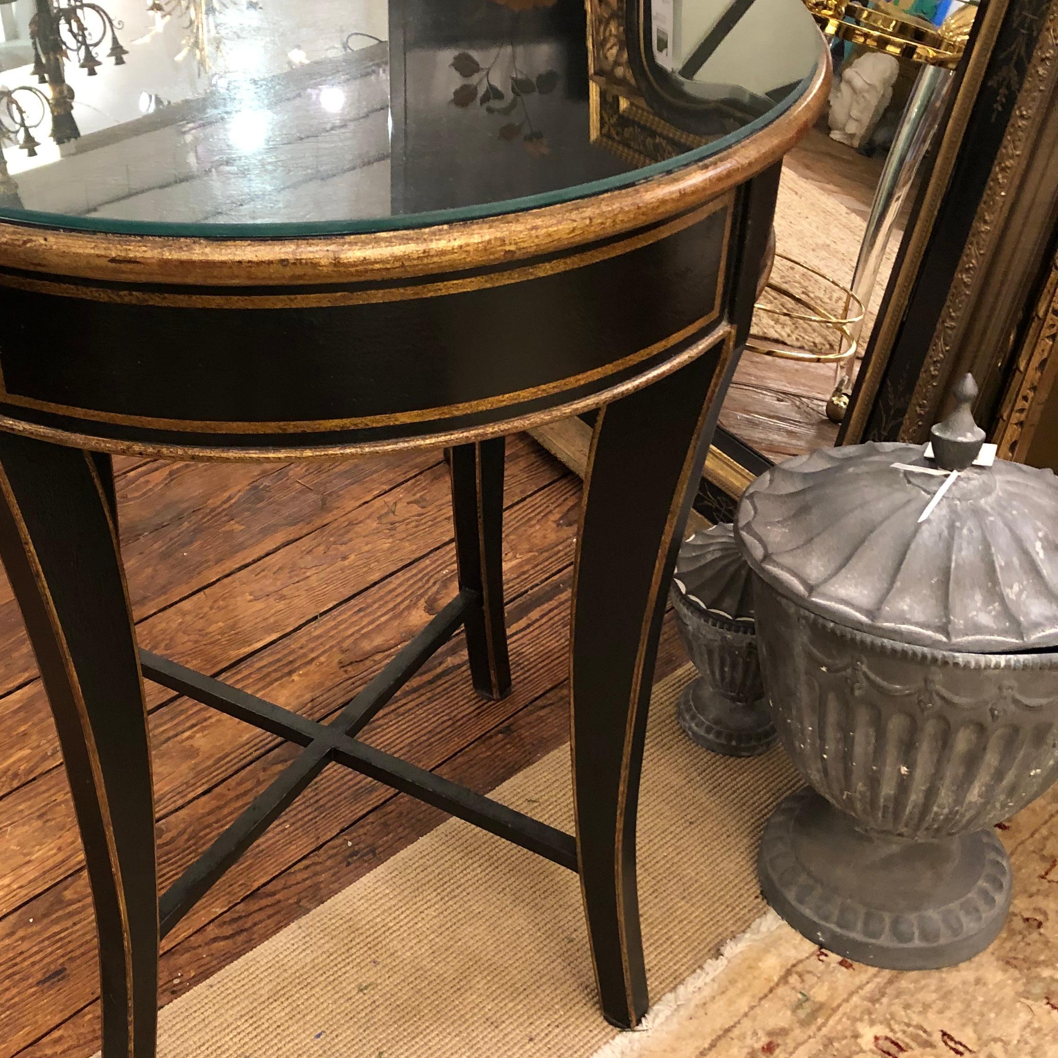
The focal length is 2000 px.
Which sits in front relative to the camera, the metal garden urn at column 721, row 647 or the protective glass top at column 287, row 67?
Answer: The protective glass top.
